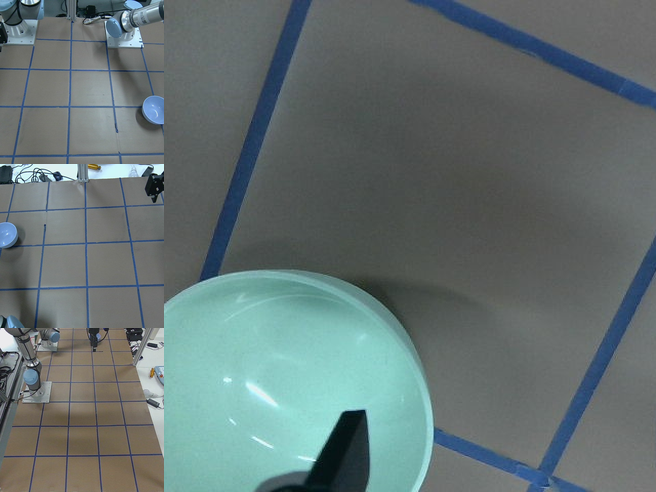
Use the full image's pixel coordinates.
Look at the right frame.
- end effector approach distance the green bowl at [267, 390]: 11 centimeters
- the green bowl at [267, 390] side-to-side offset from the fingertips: left: 13 centimeters
